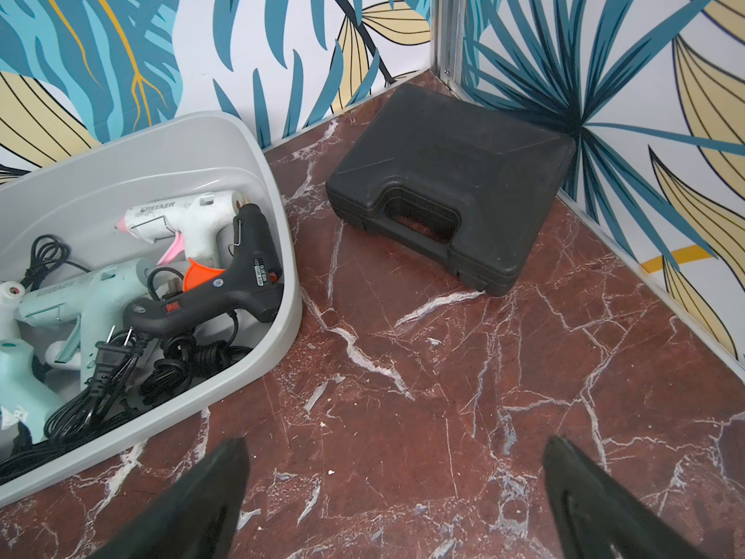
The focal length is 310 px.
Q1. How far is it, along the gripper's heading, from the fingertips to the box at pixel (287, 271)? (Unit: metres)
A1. approximately 0.19 metres

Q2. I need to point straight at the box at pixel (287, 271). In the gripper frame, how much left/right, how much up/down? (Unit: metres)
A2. left by 0.10 metres and down by 0.04 metres

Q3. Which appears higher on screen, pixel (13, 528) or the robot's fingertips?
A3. the robot's fingertips

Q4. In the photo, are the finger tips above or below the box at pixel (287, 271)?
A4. below

